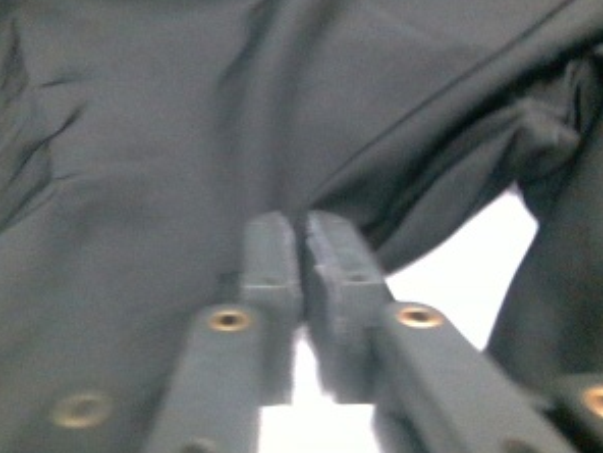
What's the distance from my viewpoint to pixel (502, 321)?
Roughly 8.9 centimetres.
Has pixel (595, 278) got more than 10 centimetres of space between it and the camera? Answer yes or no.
No.
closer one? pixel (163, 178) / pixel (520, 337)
Going with pixel (520, 337).
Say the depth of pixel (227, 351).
That's 6.1 centimetres.
